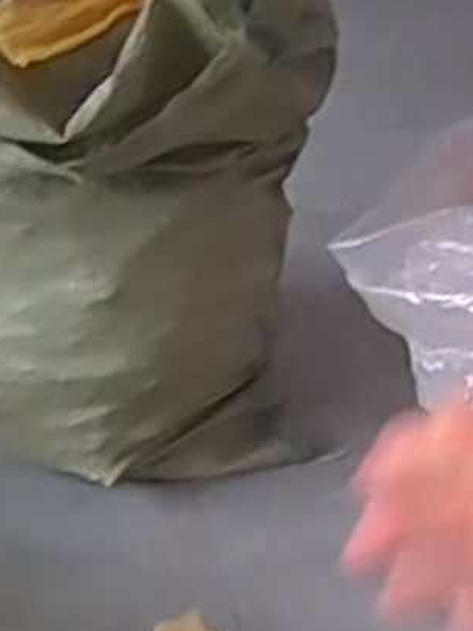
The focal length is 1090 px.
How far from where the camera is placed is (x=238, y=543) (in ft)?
3.470

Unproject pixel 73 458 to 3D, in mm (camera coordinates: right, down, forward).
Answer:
(-161, 141, 1072)

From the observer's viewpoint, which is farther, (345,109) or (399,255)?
(345,109)

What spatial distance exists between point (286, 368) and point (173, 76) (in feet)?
1.242

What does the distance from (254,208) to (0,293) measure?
25.2cm

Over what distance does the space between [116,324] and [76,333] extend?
3.8cm

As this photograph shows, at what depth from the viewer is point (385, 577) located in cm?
37.5

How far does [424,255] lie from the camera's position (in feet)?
3.121

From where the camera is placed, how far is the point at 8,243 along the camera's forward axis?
964 millimetres

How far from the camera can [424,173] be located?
3.207 feet

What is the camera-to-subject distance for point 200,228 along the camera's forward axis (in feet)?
3.274

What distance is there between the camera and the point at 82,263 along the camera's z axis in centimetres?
96.6

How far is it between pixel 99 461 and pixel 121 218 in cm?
25.7

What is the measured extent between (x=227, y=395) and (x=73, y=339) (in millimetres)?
214

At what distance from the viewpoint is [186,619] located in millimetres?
323

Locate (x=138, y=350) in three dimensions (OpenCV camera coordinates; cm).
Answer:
(-8.9, 3.2, 99.9)

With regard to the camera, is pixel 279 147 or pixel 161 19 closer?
pixel 161 19

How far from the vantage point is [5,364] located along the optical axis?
1.011 metres

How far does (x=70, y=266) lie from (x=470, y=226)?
0.340 metres

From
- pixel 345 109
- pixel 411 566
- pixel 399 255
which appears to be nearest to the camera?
pixel 411 566

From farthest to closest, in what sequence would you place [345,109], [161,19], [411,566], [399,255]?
[345,109] → [399,255] → [161,19] → [411,566]

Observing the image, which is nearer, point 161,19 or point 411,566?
point 411,566

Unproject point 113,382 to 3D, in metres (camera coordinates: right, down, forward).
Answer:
(-0.114, 0.062, 1.012)
